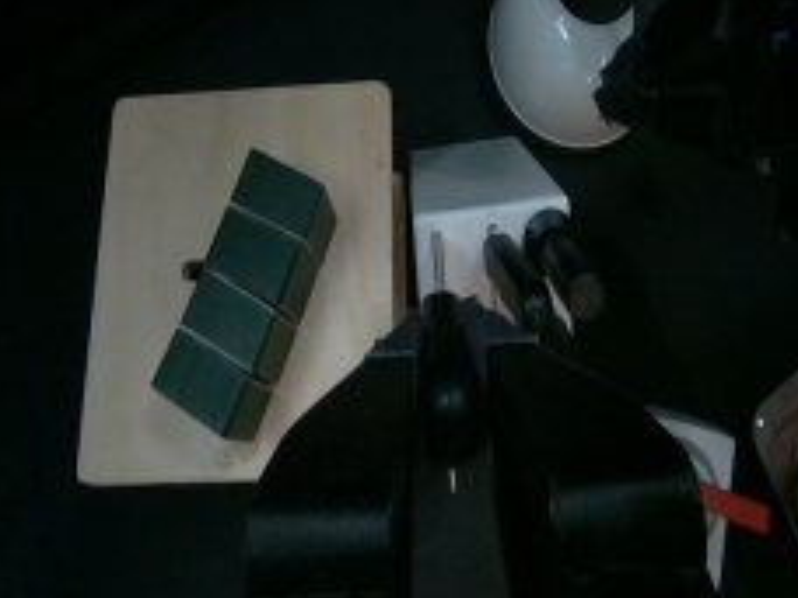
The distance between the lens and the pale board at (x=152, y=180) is 27.4 centimetres.
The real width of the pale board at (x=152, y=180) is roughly 14.4 centimetres.
